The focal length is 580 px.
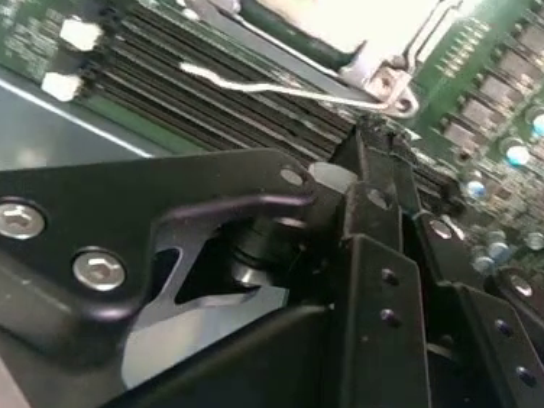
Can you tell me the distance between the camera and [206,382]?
6.9cm

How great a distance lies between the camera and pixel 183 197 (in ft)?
0.30

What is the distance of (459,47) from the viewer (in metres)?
0.19

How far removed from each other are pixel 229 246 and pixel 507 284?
0.06 m

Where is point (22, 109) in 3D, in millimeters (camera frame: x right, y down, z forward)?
(-86, -33, 208)

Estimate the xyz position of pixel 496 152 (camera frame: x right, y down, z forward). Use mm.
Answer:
(86, -20, 211)

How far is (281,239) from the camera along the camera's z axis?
0.11 m

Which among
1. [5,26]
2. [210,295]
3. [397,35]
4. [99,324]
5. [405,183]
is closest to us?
[99,324]

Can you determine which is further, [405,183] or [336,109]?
[336,109]

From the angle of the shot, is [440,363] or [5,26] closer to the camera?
[440,363]

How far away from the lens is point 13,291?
6.9cm

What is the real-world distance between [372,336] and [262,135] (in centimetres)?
14.7

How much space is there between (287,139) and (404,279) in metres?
0.13

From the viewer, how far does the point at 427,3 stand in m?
0.18

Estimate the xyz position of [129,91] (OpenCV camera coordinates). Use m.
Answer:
(-0.051, -0.040, 0.211)

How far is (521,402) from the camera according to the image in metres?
0.07

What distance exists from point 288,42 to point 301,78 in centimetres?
1.5

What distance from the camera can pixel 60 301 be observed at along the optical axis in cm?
6.7

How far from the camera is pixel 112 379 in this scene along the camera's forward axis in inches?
2.85

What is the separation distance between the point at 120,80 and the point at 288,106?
60 millimetres

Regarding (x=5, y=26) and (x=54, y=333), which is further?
(x=5, y=26)

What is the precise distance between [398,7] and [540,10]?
0.153 feet

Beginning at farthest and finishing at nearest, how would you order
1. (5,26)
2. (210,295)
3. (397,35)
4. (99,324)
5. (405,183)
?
(5,26)
(397,35)
(405,183)
(210,295)
(99,324)
